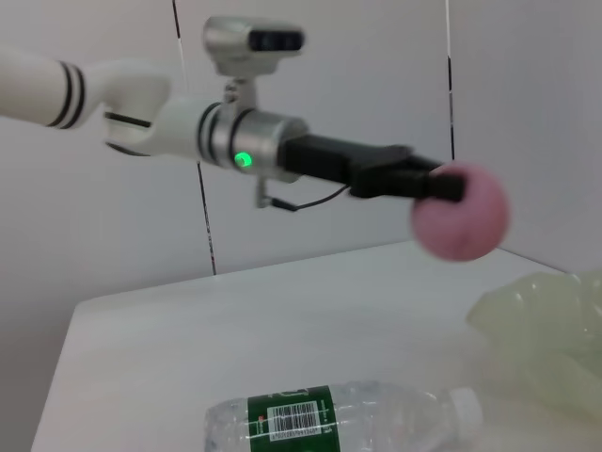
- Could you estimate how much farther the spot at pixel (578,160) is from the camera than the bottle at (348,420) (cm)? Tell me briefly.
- The spot at pixel (578,160) is farther by 30.7 centimeters.
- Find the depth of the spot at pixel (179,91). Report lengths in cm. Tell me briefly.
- Roughly 78.5 centimeters from the viewpoint.
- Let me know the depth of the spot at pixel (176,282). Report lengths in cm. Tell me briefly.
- 85.6 centimeters, roughly.
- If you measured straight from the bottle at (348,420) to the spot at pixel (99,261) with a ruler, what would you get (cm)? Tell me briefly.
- 56.6 centimeters
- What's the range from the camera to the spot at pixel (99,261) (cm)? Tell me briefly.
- About 81.7 centimeters from the camera.
